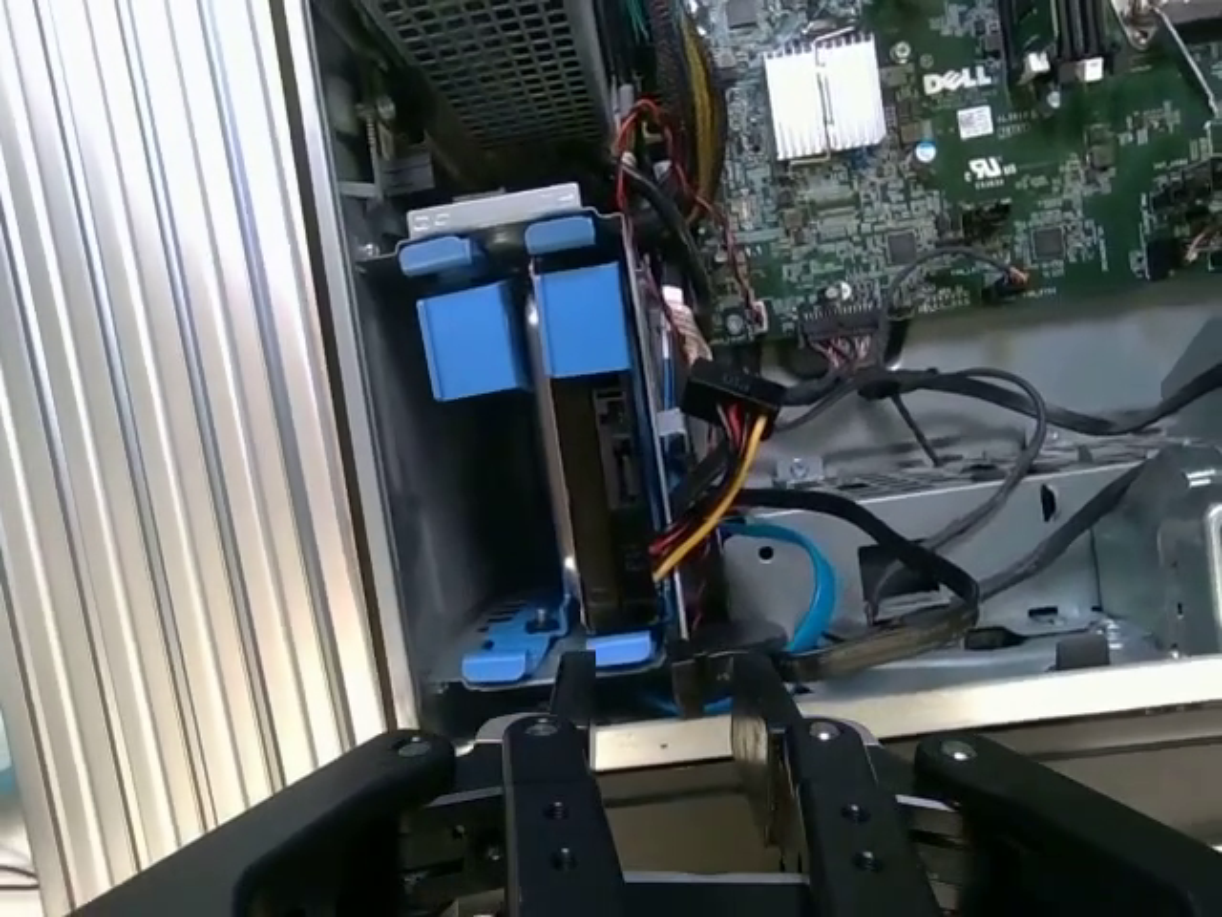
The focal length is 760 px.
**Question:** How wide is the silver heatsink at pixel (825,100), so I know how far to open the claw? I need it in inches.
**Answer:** 1.7

